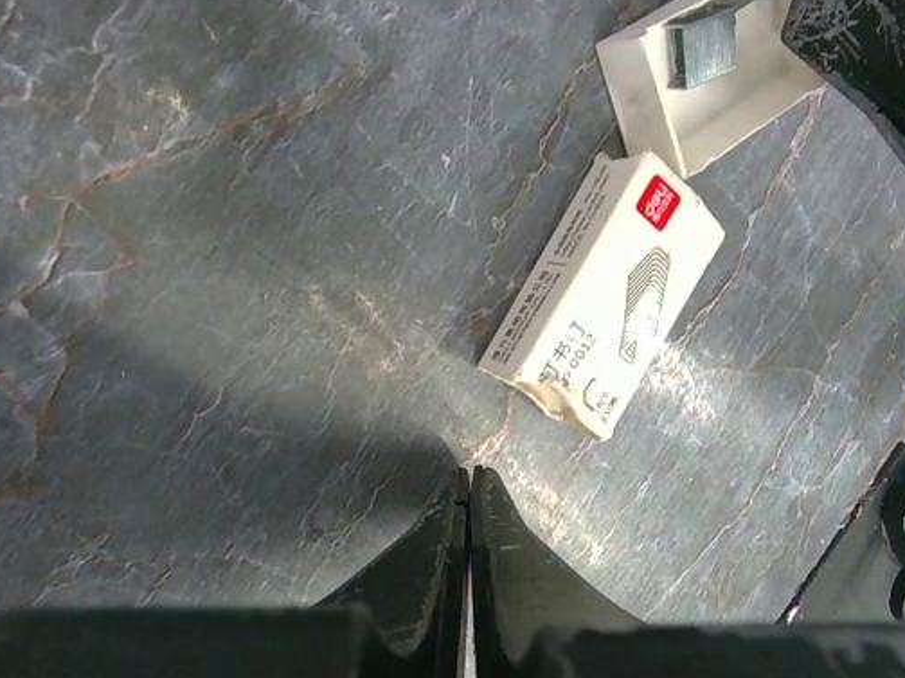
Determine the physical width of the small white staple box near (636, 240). approximately 3.2 cm
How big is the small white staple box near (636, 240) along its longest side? approximately 5.4 cm
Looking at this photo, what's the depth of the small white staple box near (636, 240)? approximately 13.9 cm
